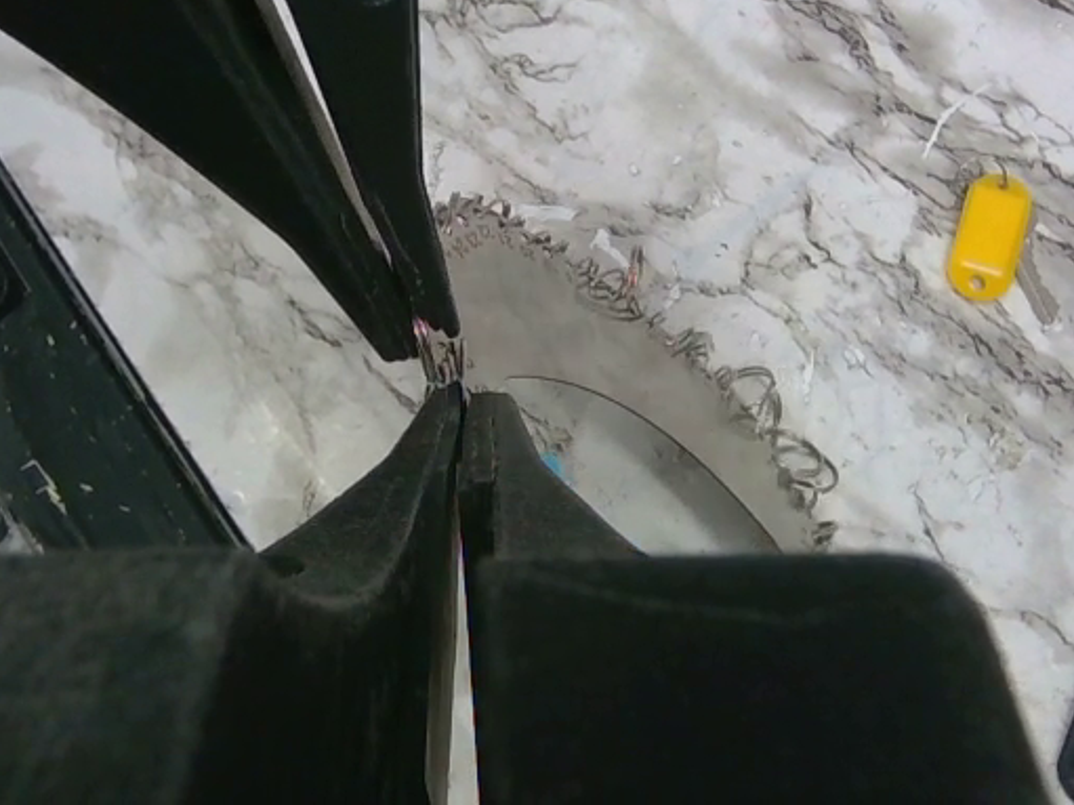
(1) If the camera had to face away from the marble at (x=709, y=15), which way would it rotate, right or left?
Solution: left
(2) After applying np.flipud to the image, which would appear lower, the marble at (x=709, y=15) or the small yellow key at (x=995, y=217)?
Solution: the marble
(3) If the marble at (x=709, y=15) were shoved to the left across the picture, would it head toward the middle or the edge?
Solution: the middle
